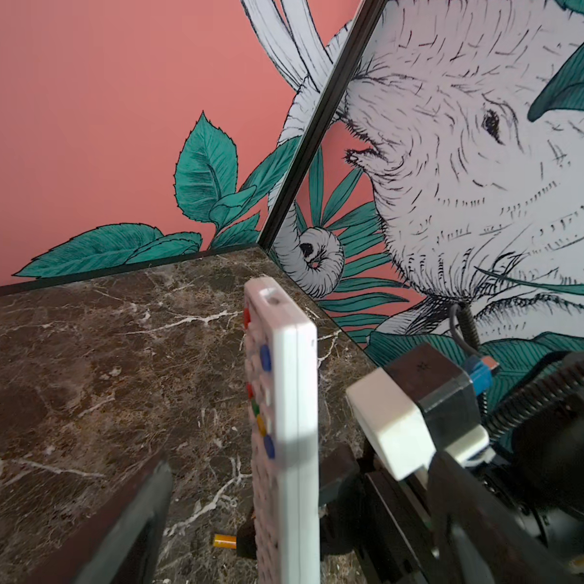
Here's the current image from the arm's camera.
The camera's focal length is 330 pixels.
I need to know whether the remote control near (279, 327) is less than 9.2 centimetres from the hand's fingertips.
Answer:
Yes
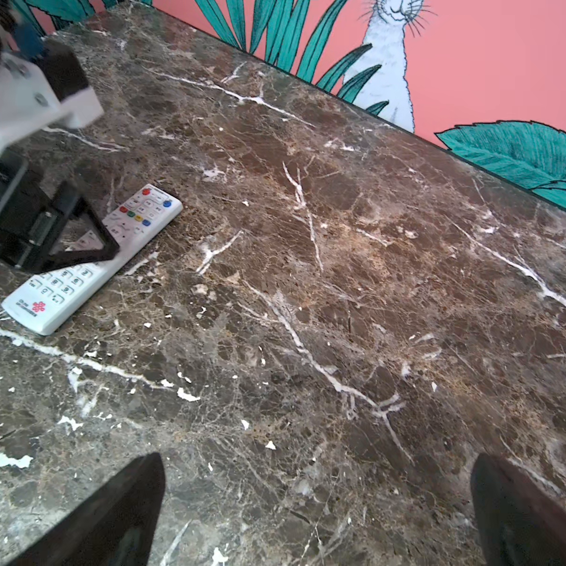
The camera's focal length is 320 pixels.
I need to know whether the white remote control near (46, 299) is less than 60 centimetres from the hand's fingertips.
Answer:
Yes
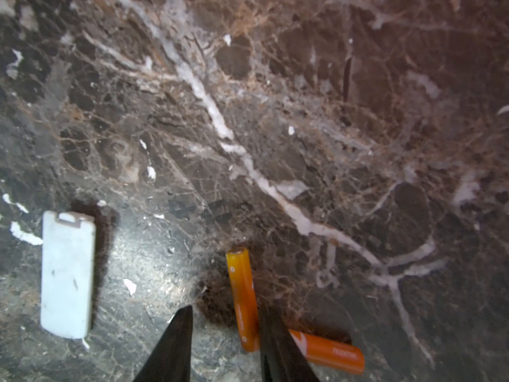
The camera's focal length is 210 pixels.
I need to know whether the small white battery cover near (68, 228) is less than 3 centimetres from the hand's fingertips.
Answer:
No
